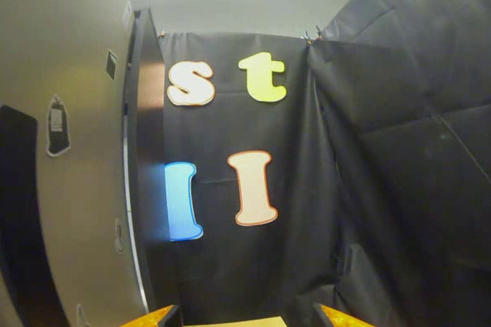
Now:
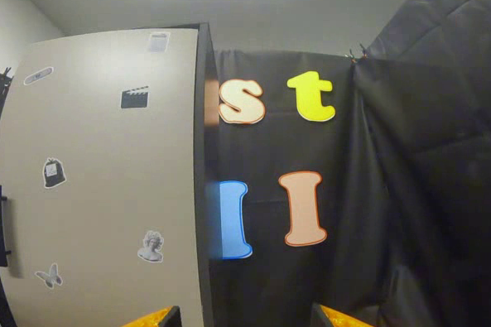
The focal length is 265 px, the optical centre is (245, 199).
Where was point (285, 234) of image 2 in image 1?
[235, 214]
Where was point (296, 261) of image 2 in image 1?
[248, 241]
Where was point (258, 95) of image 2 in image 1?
[208, 77]
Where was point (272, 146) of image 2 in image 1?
[221, 127]
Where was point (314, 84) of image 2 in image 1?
[266, 65]
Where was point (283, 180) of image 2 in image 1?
[232, 160]
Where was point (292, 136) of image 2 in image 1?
[242, 116]
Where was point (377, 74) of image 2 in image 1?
[329, 56]
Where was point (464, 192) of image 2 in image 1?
[414, 172]
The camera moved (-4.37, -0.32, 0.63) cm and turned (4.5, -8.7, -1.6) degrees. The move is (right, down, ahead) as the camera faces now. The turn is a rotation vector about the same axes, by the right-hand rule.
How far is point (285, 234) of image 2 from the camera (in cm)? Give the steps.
Match in image 1: (235, 214)
Lens distortion: too large to triangulate
Estimated depth ≈ 105.0 cm
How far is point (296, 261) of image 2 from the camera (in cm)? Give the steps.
Match in image 1: (248, 241)
Lens distortion: too large to triangulate
Estimated depth ≈ 104.9 cm
